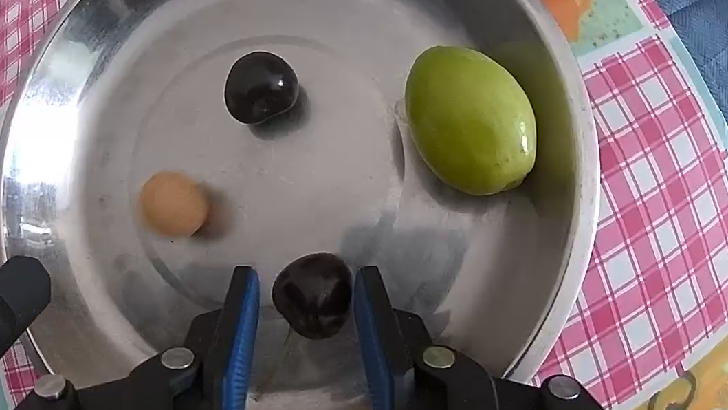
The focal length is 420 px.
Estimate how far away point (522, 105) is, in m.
0.109
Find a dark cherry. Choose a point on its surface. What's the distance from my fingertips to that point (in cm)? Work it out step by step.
Where the fingertips would meet: pixel (306, 287), depth: about 12.9 cm
Dark cherry: pixel (313, 286), depth: about 12.0 cm
Forward = object depth - fingertip depth = 12.0 - 12.9 = -0.9 cm
Right of the fingertips: about 0.2 cm
Down from the fingertips: about -0.3 cm
Total distance = sqrt(forward^2 + right^2 + down^2) = sqrt((-0.9)^2 + 0.2^2 + (-0.3)^2) = 1.0 cm
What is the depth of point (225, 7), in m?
0.181
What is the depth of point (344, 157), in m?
0.155
